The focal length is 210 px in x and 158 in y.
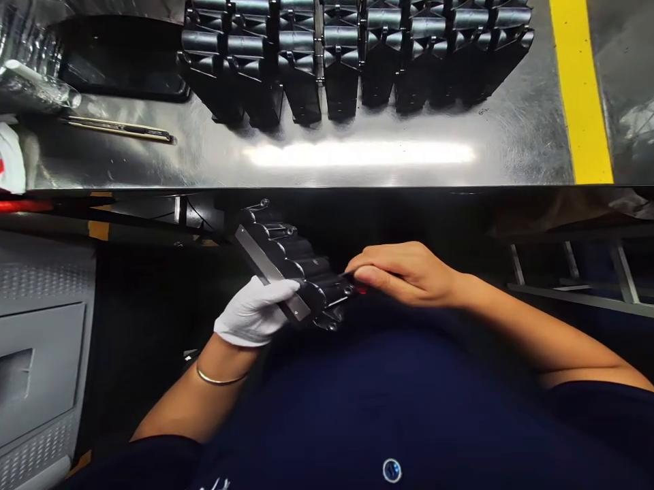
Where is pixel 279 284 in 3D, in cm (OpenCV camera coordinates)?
(-4.3, 4.7, 20.1)

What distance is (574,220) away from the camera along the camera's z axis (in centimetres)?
56.2

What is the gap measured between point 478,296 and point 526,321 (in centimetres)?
7.2

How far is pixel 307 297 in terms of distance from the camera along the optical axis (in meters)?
0.187

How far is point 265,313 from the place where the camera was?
233 mm

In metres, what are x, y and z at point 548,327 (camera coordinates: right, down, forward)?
(0.227, 0.113, 0.201)

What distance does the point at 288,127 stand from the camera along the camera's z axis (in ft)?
0.960

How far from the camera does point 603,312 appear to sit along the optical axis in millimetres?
759

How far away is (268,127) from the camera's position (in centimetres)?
29.4

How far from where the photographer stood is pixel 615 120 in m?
0.244

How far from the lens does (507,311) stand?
0.647 ft

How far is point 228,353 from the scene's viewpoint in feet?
0.814

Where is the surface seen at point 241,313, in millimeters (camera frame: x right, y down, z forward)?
(-78, 84, 208)
